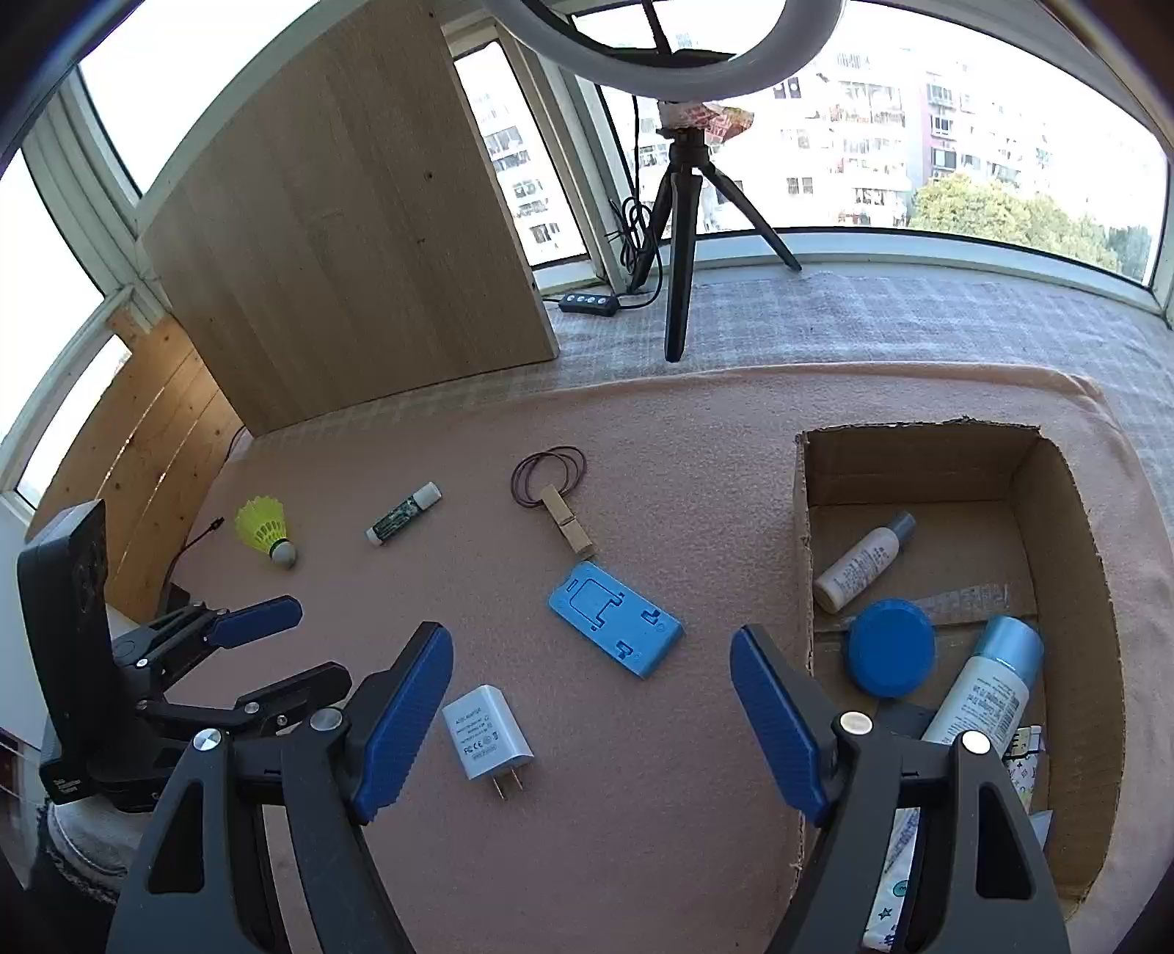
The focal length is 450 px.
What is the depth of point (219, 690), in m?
0.32
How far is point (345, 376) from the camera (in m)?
0.47
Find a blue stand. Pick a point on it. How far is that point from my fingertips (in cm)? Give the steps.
Where the fingertips would meet: at (592, 633), depth: about 12.9 cm
Blue stand: at (615, 628), depth: about 24.4 cm
Ahead = object depth - fingertip depth = 24.4 - 12.9 = 11.5 cm
Right of the fingertips: about 1.3 cm
Down from the fingertips: about 3.0 cm
Total distance = sqrt(ahead^2 + right^2 + down^2) = sqrt(11.5^2 + 1.3^2 + 3.0^2) = 12.0 cm
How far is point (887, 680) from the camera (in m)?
0.17
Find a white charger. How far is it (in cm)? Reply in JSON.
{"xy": [486, 732], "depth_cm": 21.5}
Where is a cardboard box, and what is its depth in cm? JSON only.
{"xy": [804, 558], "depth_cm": 17.7}
